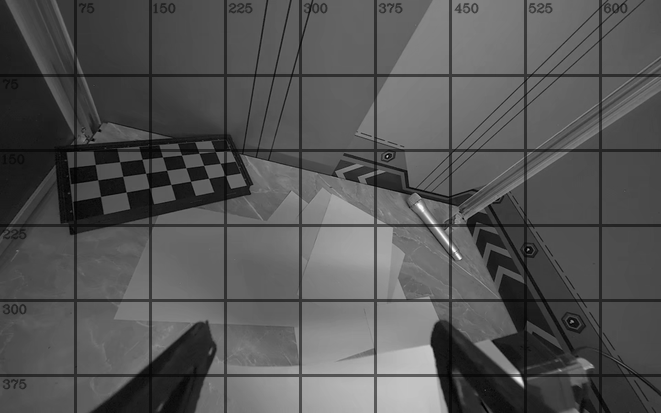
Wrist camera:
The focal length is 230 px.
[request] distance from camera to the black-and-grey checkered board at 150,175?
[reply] About 0.456 m from the camera.
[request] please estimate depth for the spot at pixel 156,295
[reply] Maybe 0.388 m.
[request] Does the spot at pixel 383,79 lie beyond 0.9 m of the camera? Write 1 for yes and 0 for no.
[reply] 0
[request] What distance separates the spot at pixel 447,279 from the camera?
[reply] 0.669 m, roughly.
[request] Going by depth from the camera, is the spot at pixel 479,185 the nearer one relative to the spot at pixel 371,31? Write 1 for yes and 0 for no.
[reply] 0
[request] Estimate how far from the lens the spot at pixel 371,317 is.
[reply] Looks like 0.513 m.
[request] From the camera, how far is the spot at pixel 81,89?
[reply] 0.467 m or so.
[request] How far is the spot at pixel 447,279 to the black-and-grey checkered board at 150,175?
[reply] About 0.776 m, straight-line.
